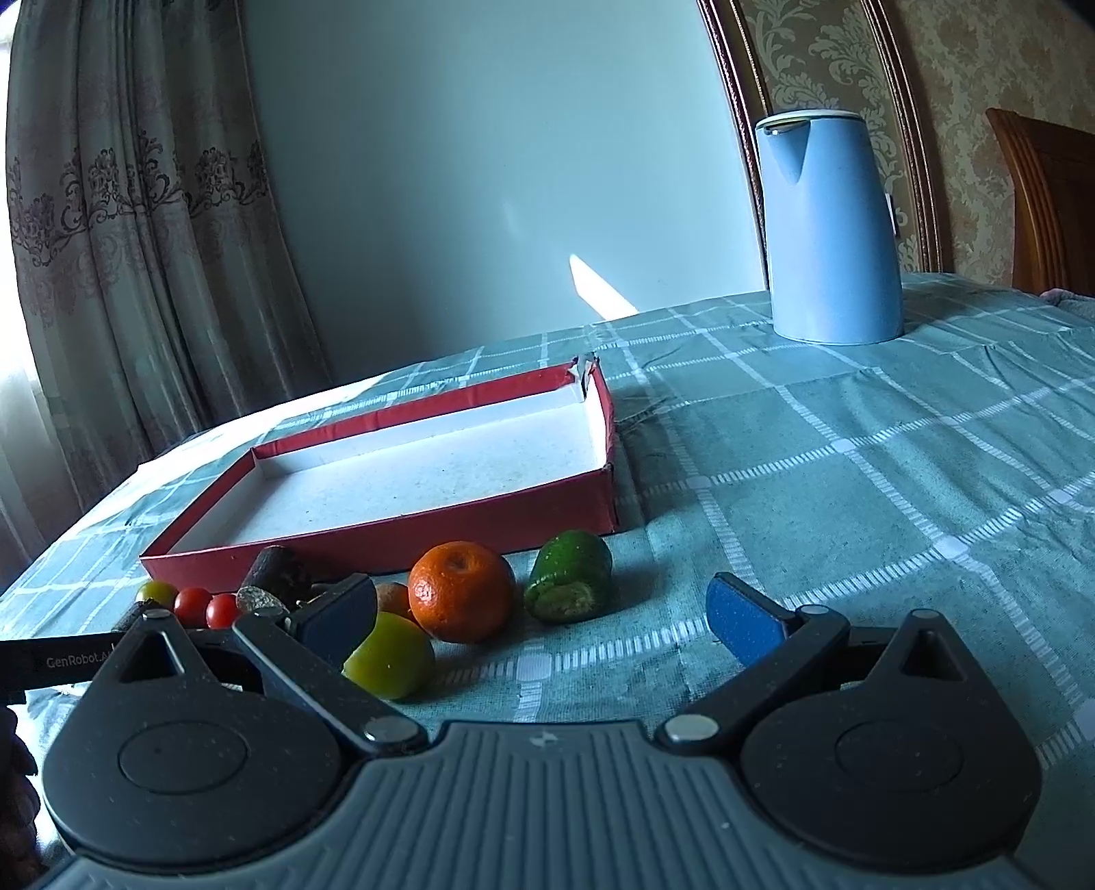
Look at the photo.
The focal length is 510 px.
more distant of the box / the yellow-green round fruit at (389, 665) ... the box
depth at the tangerine at (462, 588) ... 18.7 cm
width of the tangerine at (462, 588) ... 4.2 cm
Distance (the box at (504, 465), the tangerine at (462, 588)) ... 15.8 cm
